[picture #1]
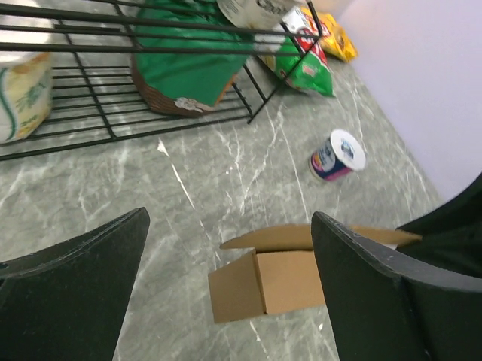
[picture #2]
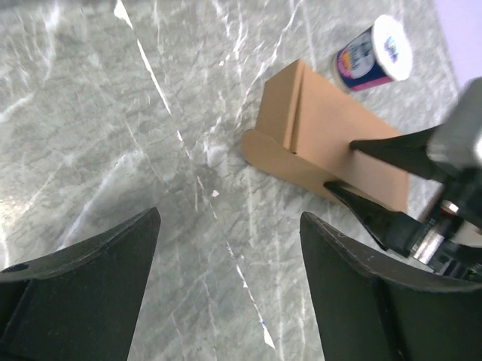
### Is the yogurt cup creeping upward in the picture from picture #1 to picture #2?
yes

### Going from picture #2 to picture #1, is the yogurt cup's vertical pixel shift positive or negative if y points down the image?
positive

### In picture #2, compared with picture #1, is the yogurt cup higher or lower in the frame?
higher

